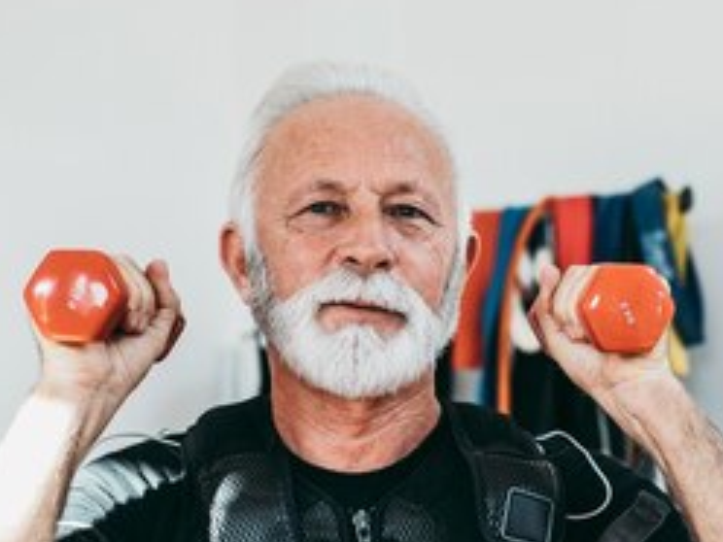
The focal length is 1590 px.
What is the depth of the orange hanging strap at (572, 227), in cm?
286.3
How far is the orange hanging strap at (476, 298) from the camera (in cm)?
302.7
